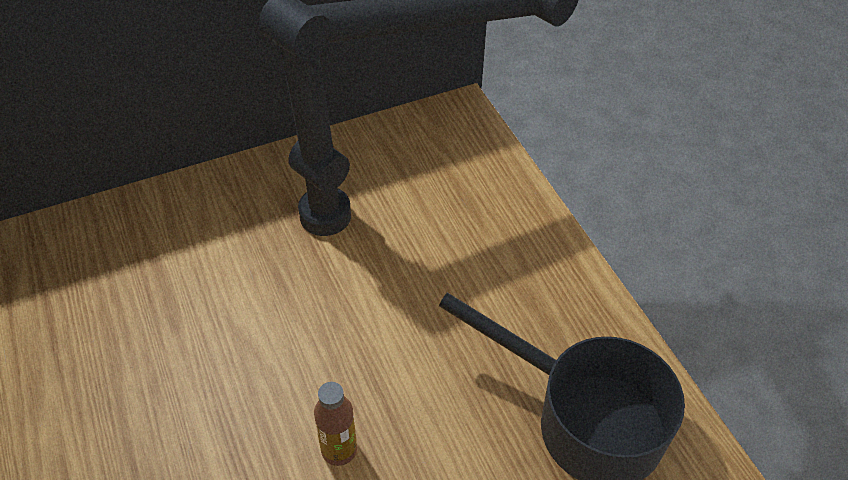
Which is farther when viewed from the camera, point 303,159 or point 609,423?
point 303,159

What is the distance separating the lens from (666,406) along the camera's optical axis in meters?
1.13

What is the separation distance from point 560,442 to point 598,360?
145 mm

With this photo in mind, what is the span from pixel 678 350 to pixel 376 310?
106.4 centimetres

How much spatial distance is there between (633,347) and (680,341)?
102.3 centimetres

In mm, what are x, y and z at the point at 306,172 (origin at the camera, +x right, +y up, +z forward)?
(-172, 99, 1263)

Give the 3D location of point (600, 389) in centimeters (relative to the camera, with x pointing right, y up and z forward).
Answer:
(24.2, -20.5, 118.4)

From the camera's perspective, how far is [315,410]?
1.04 meters

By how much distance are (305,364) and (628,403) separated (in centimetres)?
44.8

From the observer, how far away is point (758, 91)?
2668 mm

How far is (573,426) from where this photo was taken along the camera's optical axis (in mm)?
1148

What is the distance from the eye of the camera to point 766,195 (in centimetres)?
239.3

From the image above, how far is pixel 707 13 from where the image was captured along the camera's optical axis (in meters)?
2.92

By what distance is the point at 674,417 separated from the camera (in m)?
1.10

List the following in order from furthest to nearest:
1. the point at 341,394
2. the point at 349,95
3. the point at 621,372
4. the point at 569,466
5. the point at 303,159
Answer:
1. the point at 349,95
2. the point at 303,159
3. the point at 621,372
4. the point at 569,466
5. the point at 341,394

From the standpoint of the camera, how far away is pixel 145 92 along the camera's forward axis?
1.31 meters

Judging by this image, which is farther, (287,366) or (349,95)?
(349,95)
